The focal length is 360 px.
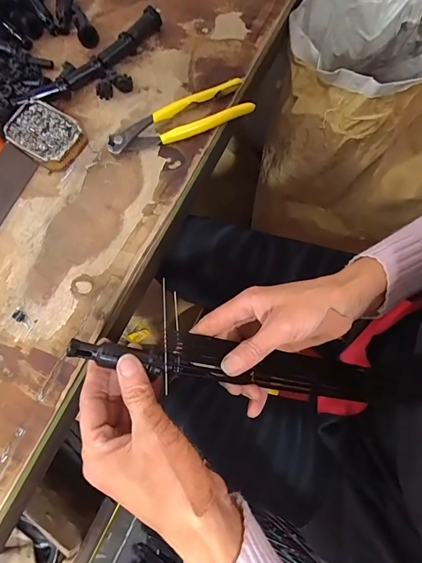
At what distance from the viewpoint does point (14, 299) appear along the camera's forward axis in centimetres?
37.1

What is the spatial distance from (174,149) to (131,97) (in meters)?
0.093

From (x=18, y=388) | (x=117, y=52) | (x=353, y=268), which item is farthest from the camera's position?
(x=117, y=52)

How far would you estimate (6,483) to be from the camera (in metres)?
0.313

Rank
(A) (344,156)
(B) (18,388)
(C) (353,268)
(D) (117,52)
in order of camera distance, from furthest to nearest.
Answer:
(A) (344,156) > (D) (117,52) > (B) (18,388) > (C) (353,268)

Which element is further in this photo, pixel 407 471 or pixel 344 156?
pixel 344 156

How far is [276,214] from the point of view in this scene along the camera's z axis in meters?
0.703

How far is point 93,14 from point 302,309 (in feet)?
1.538

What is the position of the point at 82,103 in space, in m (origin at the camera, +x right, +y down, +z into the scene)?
(-0.154, -0.212, 0.436)

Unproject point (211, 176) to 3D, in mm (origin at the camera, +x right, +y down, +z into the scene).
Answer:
(1, -275, 957)

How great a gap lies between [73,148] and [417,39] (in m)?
0.498

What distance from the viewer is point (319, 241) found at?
0.699 metres

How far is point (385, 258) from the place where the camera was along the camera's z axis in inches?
11.98

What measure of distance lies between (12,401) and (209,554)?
23.4cm

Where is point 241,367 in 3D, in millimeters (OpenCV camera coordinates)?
(24, 69, 286)

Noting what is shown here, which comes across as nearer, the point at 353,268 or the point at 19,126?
the point at 353,268

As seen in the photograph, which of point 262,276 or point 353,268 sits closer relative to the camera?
point 353,268

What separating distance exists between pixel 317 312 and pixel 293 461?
0.655 feet

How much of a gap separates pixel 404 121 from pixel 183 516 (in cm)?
49.5

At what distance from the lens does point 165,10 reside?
0.457 m

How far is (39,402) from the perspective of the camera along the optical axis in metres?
0.335

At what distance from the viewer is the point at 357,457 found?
37.8cm

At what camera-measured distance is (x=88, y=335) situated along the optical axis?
0.353 meters
